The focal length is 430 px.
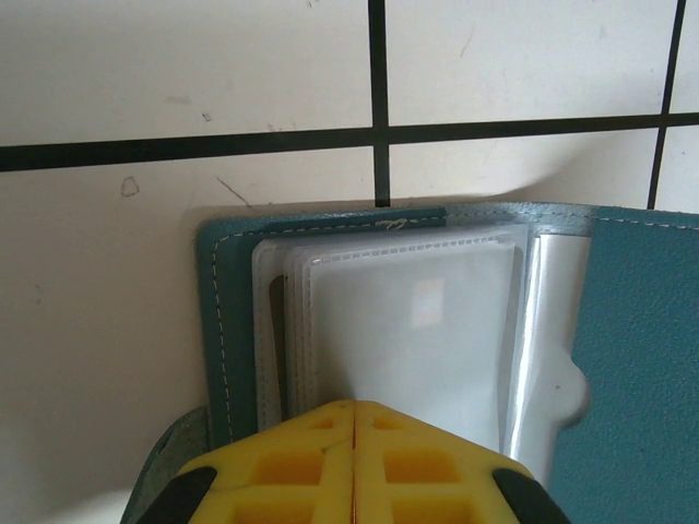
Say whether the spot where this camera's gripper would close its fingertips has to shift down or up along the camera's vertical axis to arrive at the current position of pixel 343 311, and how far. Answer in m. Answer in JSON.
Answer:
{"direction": "up", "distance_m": 0.025}

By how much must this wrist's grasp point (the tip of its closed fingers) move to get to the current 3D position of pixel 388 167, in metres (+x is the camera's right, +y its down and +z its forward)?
(0.008, -0.056, 0.004)

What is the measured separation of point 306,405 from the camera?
87 millimetres

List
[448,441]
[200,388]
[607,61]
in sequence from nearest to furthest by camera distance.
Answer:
[448,441] → [200,388] → [607,61]

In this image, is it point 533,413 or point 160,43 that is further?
point 533,413

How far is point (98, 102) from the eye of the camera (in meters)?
0.07

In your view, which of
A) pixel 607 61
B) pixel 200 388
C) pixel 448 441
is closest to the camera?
pixel 448 441

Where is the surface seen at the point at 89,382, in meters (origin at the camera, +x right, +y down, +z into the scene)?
(-0.050, 0.023, 0.083)

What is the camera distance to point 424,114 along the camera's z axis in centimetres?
9.8

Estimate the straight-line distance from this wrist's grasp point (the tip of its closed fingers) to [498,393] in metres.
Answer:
0.04

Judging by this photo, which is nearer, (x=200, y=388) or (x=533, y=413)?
(x=200, y=388)

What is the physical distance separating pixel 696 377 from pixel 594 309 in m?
0.02

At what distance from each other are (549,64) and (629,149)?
0.04 m

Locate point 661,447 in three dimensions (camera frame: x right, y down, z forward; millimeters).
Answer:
(72, 42, 97)

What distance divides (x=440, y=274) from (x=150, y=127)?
64mm

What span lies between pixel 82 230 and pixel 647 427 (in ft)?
0.41

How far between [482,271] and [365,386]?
3.8 cm

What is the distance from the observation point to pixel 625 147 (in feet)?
0.42

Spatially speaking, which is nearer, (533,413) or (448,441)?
(448,441)

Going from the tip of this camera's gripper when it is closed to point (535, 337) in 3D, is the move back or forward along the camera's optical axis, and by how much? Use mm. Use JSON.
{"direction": "forward", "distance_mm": 22}

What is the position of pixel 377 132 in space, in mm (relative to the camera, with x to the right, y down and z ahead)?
(7, -29, 95)

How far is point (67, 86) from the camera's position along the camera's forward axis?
70 mm

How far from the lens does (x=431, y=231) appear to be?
9.4cm

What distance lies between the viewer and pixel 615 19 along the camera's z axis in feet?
0.38

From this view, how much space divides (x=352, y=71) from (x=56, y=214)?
62 mm

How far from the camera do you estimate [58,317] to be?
0.08 metres

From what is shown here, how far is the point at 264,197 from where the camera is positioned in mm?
88
